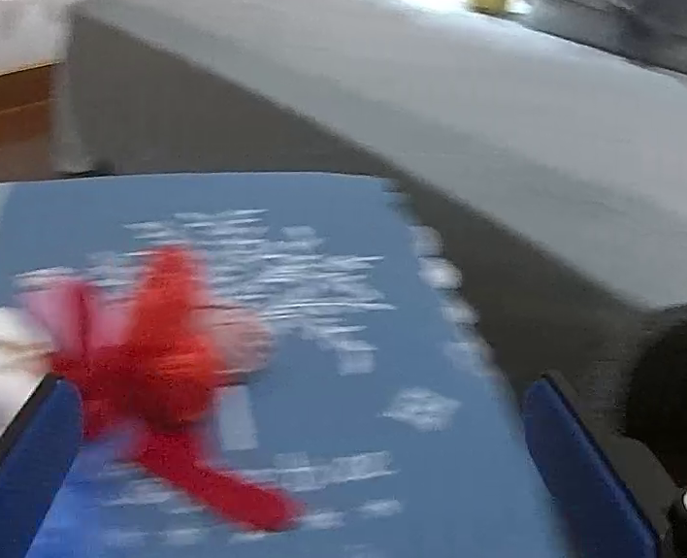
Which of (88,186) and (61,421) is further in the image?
(88,186)

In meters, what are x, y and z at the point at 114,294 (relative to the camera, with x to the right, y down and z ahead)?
(-0.140, 0.011, 0.349)

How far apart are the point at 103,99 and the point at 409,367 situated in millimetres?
1340

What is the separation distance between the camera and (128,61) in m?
1.226

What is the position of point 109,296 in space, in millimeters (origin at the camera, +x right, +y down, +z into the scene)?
(-143, 12, 346)

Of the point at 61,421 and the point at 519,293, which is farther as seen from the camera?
the point at 519,293

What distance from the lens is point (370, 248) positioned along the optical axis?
420 mm

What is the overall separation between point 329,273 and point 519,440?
168mm

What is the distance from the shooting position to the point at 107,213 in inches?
16.55

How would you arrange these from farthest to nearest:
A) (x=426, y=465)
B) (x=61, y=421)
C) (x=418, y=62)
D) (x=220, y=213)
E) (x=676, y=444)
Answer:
1. (x=418, y=62)
2. (x=220, y=213)
3. (x=676, y=444)
4. (x=426, y=465)
5. (x=61, y=421)

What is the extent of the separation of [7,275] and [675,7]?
147.1cm

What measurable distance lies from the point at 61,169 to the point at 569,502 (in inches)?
68.21

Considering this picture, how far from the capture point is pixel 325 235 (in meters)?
0.427

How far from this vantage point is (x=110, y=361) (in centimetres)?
23.6

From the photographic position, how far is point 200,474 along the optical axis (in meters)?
0.247

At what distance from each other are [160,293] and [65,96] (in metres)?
1.560

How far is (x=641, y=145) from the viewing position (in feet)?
2.515

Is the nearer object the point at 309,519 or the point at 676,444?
the point at 309,519

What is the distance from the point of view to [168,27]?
3.798 ft

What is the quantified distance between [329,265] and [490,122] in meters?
0.479

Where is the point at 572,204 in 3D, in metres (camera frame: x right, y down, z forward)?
(0.251, -0.078, 0.616)

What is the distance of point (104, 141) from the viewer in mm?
1466

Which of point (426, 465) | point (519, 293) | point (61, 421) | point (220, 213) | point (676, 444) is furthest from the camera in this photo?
point (519, 293)
